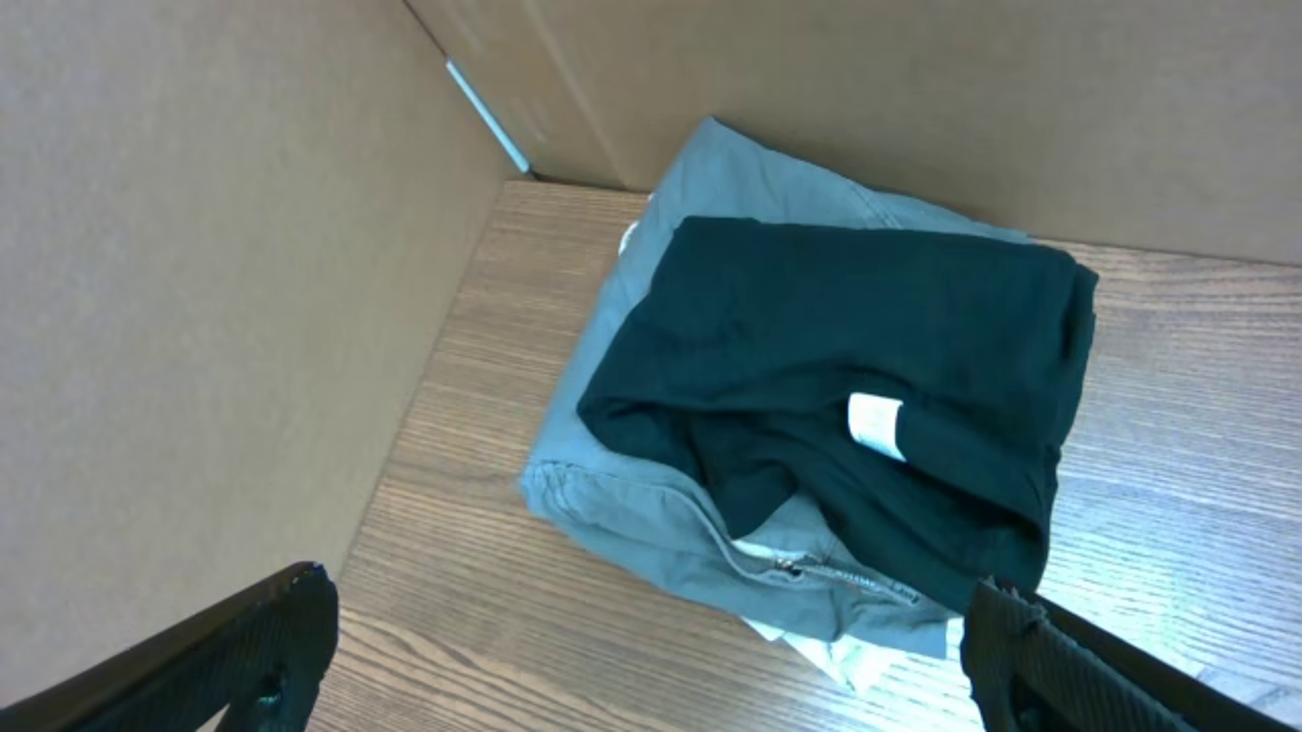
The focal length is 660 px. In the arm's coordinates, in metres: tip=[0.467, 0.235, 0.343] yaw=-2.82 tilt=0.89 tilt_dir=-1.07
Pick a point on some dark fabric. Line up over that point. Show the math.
Dark fabric: pixel (794, 316)
Where the gripper would land: (774, 643)
Offset right in the image ≈ 0.028 m
Offset up in the image ≈ 0.160 m
Image right, in the arm's axes = (cos(yaw), sin(yaw)) = (cos(-2.82), sin(-2.82)) = (-0.949, -0.316)
Image up, in the arm's axes = (-sin(yaw), cos(yaw)) = (0.316, -0.949)
Move = offset right × image right + offset up × image up = 0.028 × (-0.949, -0.316) + 0.160 × (0.316, -0.949) = (0.024, -0.161) m
Goal = tip + move = (0.467, 0.235) + (0.024, -0.161) = (0.491, 0.074) m
Distance to move = √(0.024² + (-0.161)²) = 0.163 m
Lined up to begin with (within 0.02 m)? 0.163 ≥ 0.02, so no
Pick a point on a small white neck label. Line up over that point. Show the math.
Small white neck label: pixel (875, 409)
Where the gripper would land: (774, 643)
Offset right in the image ≈ 0.064 m
Offset up in the image ≈ 0.105 m
Image right, in the arm's axes = (cos(yaw), sin(yaw)) = (cos(-2.82), sin(-2.82)) = (-0.949, -0.316)
Image up, in the arm's axes = (-sin(yaw), cos(yaw)) = (0.316, -0.949)
Move = offset right × image right + offset up × image up = 0.064 × (-0.949, -0.316) + 0.105 × (0.316, -0.949) = (-0.028, -0.120) m
Goal = tip + move = (0.467, 0.235) + (-0.028, -0.120) = (0.439, 0.115) m
Distance to move = √((-0.028)² + (-0.120)²) = 0.123 m
Lined up to begin with (within 0.02 m)? 0.123 ≥ 0.02, so no
